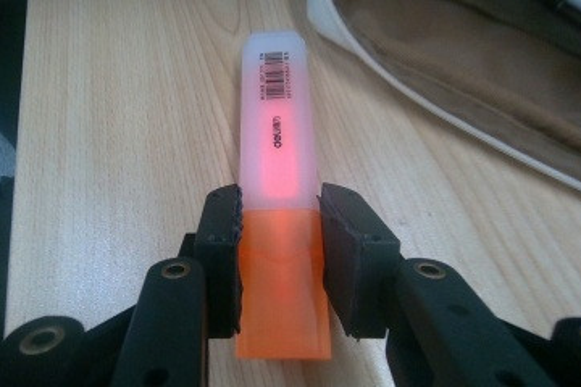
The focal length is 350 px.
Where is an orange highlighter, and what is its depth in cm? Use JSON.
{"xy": [284, 316], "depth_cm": 7.5}
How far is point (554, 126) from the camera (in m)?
0.115
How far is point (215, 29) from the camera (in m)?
0.161
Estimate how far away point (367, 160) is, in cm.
12.6
